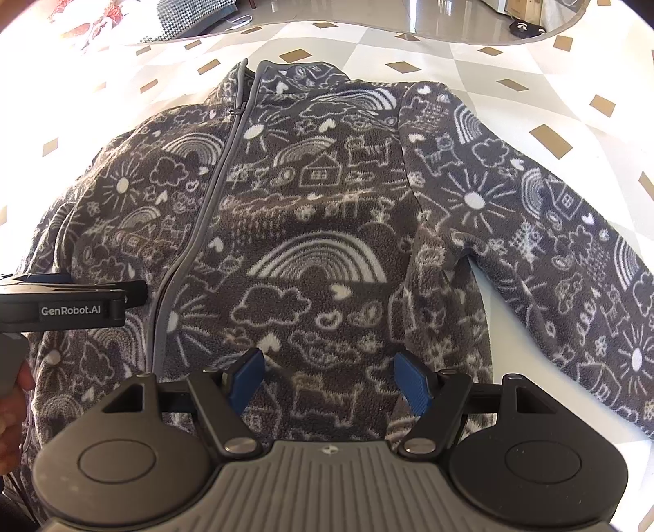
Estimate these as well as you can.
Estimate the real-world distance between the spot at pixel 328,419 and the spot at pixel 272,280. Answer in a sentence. The direct distance between the spot at pixel 328,419 and the spot at pixel 272,280 works out to 0.088 metres.
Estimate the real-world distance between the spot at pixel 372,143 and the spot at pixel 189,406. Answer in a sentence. The direct distance between the spot at pixel 372,143 and the spot at pixel 189,406 works out to 0.209 metres.
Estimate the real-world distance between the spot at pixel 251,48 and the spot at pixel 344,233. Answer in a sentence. The direct distance between the spot at pixel 251,48 and the spot at pixel 344,233 works out to 0.490 metres.
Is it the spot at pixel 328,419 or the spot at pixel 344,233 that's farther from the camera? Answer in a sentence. Of the spot at pixel 328,419 and the spot at pixel 344,233, the camera is farther from the spot at pixel 344,233.
